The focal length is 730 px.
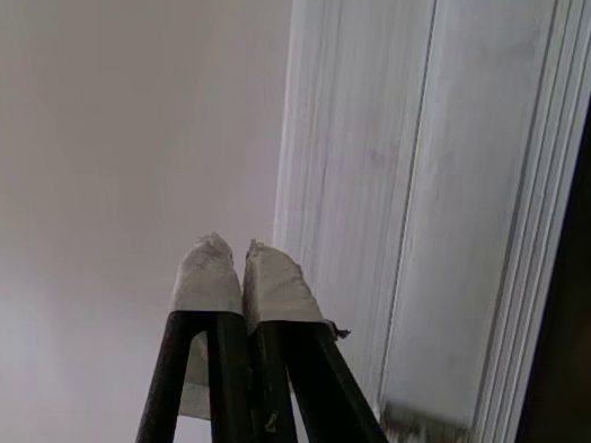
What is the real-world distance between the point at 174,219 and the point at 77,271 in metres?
0.124

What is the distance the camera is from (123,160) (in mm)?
524

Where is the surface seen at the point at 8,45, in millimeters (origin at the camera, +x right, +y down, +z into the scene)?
(-232, -142, 575)

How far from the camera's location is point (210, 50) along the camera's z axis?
18.19 inches

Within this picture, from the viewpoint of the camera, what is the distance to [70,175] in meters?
0.561

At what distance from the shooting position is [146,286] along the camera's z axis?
536 mm

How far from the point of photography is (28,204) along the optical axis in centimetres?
59.8

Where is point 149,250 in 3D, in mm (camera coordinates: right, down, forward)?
(-108, 21, 526)

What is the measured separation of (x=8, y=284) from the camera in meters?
0.637

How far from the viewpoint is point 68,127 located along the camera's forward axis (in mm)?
552

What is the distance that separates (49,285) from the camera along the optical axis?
602 millimetres
